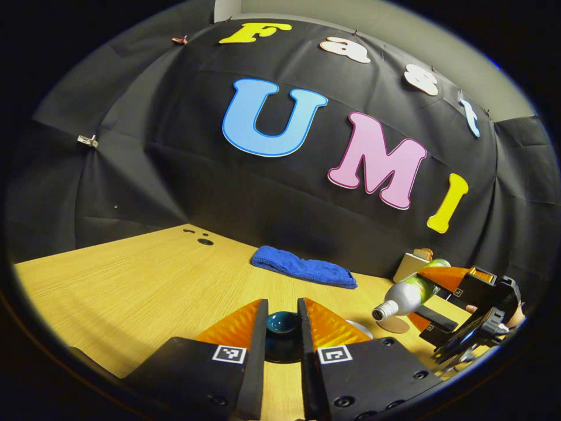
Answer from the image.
Question: How far do you reckon the folded blue towel @ (303, 268) is from pixel (252, 266)? Write "NOT_FOUND" for anything that's not in the picture.
Answer: 17.3 cm

